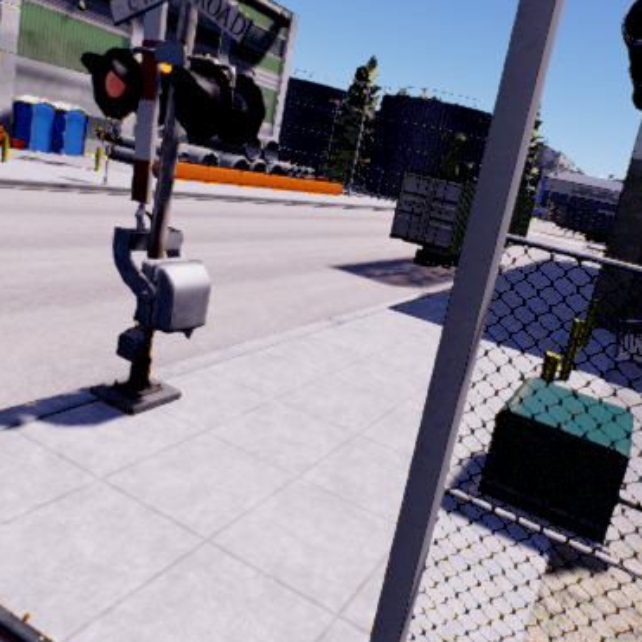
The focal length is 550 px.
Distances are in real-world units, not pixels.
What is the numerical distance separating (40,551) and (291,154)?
244 ft

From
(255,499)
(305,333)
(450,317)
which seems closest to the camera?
(450,317)

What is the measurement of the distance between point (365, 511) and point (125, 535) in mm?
2059

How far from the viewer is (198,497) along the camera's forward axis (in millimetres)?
5379

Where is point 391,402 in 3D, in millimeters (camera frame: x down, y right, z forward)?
(1141, 1061, 7983)

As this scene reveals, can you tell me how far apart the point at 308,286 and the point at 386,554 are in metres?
10.5

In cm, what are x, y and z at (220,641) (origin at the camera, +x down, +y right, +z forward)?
(207, -61, 397)

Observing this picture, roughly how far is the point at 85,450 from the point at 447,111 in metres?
63.7

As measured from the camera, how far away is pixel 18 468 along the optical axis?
216 inches

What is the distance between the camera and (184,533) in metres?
4.90

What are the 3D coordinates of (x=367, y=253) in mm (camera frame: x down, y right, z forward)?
(-2773, 1985, 22171)

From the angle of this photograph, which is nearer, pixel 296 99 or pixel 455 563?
pixel 455 563

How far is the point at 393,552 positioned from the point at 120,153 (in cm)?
4016

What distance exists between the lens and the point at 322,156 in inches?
2717

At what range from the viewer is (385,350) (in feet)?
33.2

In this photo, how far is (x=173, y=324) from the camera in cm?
624

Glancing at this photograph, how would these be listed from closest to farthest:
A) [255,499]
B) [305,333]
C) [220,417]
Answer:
[255,499] < [220,417] < [305,333]

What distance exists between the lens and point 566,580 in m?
5.08

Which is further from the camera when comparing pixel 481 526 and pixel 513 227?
pixel 513 227

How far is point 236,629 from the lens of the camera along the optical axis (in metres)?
4.07

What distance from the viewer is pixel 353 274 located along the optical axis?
57.9 feet

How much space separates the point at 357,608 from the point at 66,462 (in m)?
3.00

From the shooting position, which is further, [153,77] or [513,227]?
[513,227]
